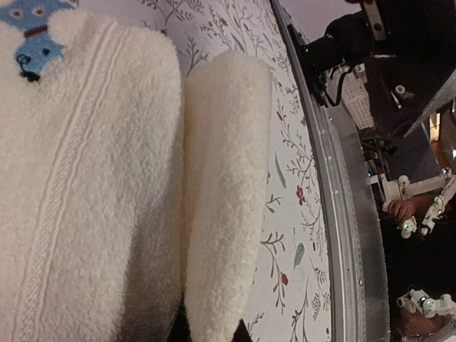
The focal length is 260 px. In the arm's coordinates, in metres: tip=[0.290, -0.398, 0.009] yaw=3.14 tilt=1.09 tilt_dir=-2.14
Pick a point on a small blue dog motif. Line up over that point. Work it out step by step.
Small blue dog motif: pixel (28, 15)
Going straight down, the gripper lands at: (206, 312)
Error right in the picture ≈ -0.095 m
Error up in the picture ≈ 0.094 m
Picture right, in the arm's axes = (cos(yaw), sin(yaw)) = (cos(3.14), sin(3.14)) = (-1.000, 0.002)
Picture up, in the arm's axes = (-sin(yaw), cos(yaw)) = (-0.002, -1.000)
Move = error right × picture right + error up × picture up = -0.095 × (-1.000, 0.002) + 0.094 × (-0.002, -1.000) = (0.095, -0.094) m
Goal = tip + move = (0.290, -0.398) + (0.095, -0.094) = (0.385, -0.492) m
Distance to move = √(0.095² + (-0.094)²) = 0.134 m
Lined up already (within 0.02 m)? 0.134 ≥ 0.02, so no
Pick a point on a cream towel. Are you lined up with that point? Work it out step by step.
Cream towel: pixel (228, 93)
Going straight down, the gripper lands at: (206, 312)
Error right in the picture ≈ -0.021 m, after correcting for the viewing angle (in raw pixels, the point is right of the landing spot)
Error up in the picture ≈ 0.074 m
Picture right, in the arm's axes = (cos(yaw), sin(yaw)) = (cos(3.14), sin(3.14)) = (-1.000, 0.002)
Picture up, in the arm's axes = (-sin(yaw), cos(yaw)) = (-0.002, -1.000)
Move = error right × picture right + error up × picture up = -0.021 × (-1.000, 0.002) + 0.074 × (-0.002, -1.000) = (0.021, -0.074) m
Goal = tip + move = (0.290, -0.398) + (0.021, -0.074) = (0.311, -0.472) m
Distance to move = √(0.021² + (-0.074)²) = 0.077 m
Lined up (within 0.02 m)? 0.077 ≥ 0.02, so no
